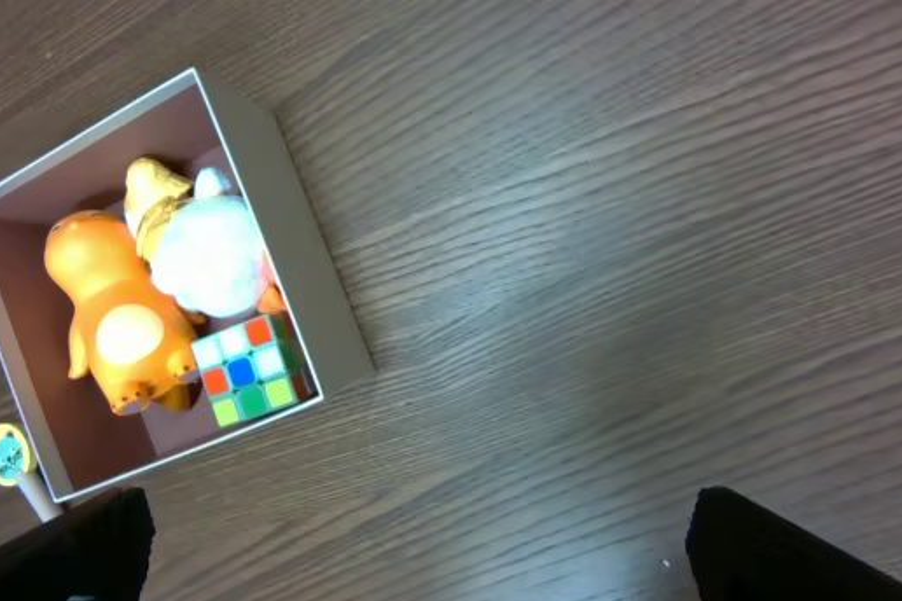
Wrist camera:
### Could you estimate how far the box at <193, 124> is from the fingertips of the gripper?
33.8cm

### left shift needed to align gripper with the yellow toy at <130, 325>? Write 1 for yes and 0 for no.
1

### Along the line the hand is pointing, how far ahead of the fingertips does the yellow toy at <130, 325> lie?
24.7cm

